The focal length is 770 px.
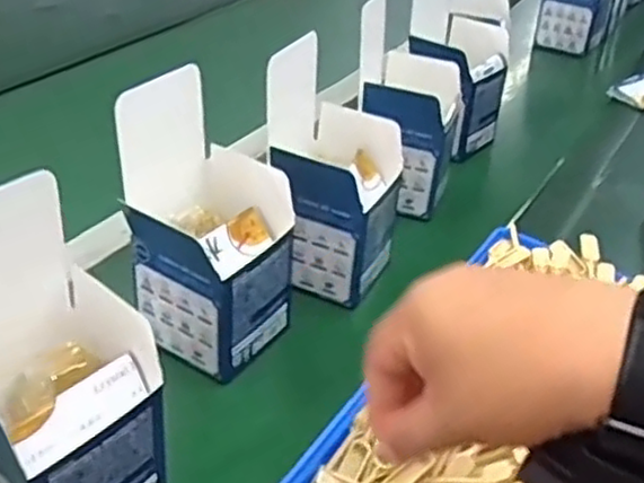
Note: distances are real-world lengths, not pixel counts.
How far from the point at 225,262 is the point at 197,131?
0.098 metres

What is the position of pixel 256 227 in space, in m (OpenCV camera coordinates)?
(-0.046, -0.010, 0.539)

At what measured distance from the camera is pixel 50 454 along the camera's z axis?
1.225 ft

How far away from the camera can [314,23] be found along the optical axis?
99.2cm

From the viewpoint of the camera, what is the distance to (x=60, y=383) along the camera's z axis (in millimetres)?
399

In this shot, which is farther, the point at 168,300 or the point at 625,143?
the point at 625,143

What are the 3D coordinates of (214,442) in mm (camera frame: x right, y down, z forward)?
(-85, 159, 608)

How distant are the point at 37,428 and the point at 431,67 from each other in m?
0.498

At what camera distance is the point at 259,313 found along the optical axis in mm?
536

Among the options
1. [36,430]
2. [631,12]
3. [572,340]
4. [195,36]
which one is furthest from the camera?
[631,12]

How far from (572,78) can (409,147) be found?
0.577 meters

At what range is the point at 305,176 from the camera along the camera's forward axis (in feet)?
1.823

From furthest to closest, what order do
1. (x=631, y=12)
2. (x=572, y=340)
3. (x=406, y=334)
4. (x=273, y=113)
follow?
(x=631, y=12), (x=273, y=113), (x=406, y=334), (x=572, y=340)

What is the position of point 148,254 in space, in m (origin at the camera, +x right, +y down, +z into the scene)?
(-0.114, 0.008, 0.504)

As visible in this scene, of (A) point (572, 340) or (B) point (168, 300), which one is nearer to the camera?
(A) point (572, 340)

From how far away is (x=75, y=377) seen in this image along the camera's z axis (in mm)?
405

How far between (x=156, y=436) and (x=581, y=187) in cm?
56.8

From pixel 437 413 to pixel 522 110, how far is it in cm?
93.7

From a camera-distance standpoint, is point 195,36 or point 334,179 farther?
point 195,36

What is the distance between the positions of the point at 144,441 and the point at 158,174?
183 mm

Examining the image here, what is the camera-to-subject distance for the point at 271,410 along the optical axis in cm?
63.1

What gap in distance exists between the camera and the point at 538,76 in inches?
45.71

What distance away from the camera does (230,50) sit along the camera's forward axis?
969mm
